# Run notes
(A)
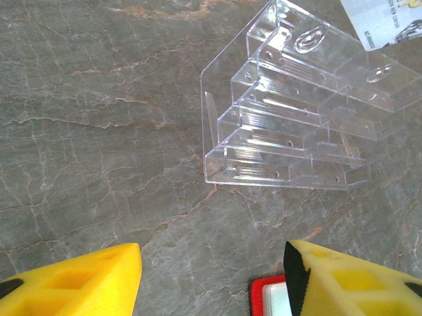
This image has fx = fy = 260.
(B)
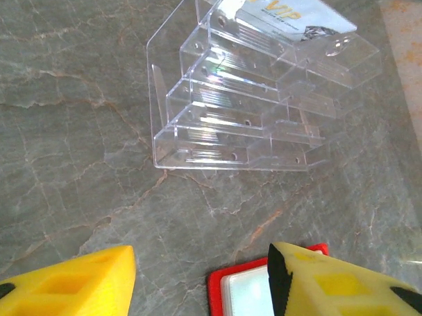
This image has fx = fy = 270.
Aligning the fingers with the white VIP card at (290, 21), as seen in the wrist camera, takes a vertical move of 7.5 cm up.
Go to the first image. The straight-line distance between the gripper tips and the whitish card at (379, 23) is 18.9 cm.
